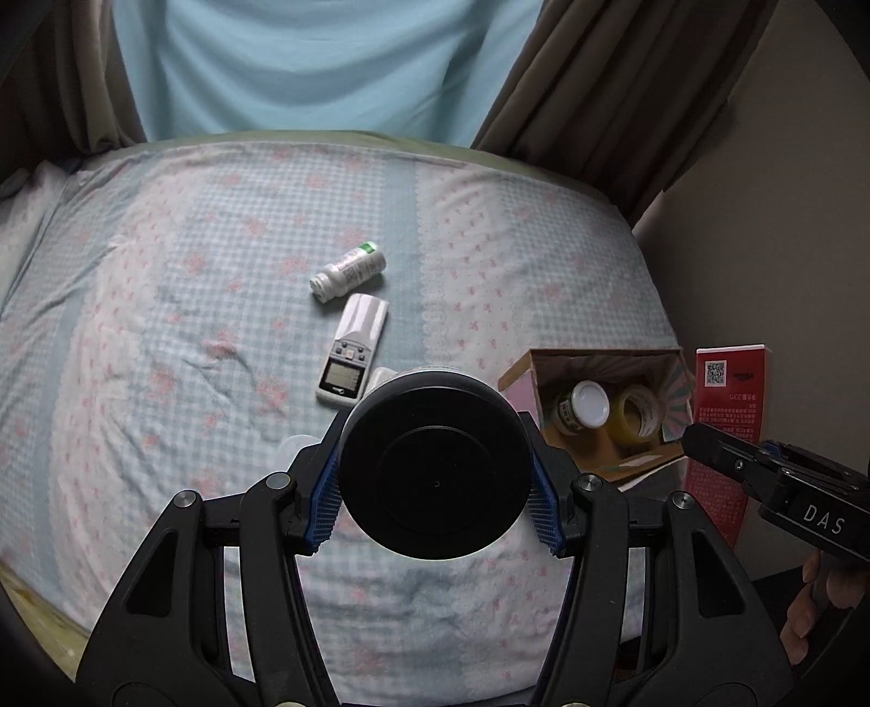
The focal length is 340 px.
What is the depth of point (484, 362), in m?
0.475
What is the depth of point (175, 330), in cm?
37.0
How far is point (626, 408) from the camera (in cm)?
49.1
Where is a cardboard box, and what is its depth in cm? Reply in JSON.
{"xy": [533, 384], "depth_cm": 36.3}
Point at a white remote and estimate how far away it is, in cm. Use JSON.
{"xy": [342, 379], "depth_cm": 39.8}
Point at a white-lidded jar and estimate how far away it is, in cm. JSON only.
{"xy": [358, 266], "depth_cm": 44.6}
